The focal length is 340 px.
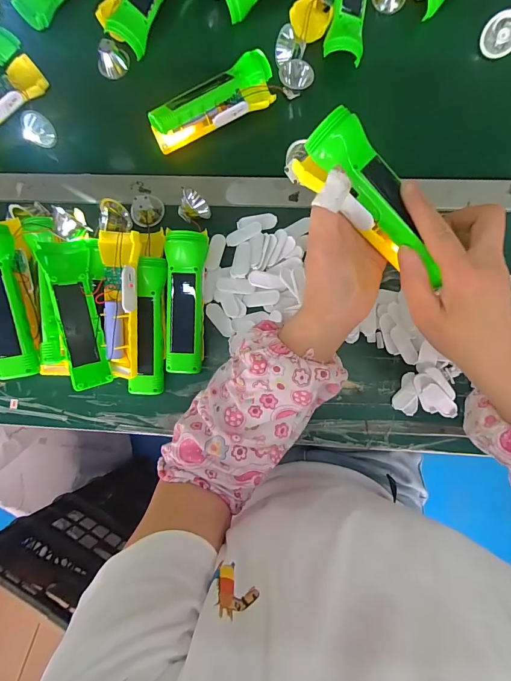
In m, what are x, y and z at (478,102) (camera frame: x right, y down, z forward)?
(0.324, -0.346, 0.493)

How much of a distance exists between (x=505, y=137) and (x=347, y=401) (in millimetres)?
463

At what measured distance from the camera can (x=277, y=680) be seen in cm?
17.2

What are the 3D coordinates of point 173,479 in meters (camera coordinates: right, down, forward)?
(-0.078, 0.132, 0.323)

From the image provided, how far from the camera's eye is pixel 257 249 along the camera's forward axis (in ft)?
1.384

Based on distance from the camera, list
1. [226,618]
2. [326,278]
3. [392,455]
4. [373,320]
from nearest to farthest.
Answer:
[226,618] → [326,278] → [373,320] → [392,455]

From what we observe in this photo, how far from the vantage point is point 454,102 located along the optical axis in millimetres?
503

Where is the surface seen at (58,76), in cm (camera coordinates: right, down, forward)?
(-27.9, -37.5, 48.3)

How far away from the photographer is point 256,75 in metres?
0.430

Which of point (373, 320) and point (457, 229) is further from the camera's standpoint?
point (373, 320)

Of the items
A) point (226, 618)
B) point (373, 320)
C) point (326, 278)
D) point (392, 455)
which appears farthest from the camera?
point (392, 455)

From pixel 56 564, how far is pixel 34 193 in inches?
24.62

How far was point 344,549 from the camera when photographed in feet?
0.825

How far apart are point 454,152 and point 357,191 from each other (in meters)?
0.390

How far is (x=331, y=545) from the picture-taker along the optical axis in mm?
254

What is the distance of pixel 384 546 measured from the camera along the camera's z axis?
258 millimetres

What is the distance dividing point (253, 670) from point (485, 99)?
69.0 cm

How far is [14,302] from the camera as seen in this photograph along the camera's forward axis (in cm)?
36.1

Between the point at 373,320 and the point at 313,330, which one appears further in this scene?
the point at 373,320

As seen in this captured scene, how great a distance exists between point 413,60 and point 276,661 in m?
0.691

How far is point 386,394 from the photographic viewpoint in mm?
416

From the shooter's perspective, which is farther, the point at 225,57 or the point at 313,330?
the point at 225,57

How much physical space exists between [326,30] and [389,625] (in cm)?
61.5
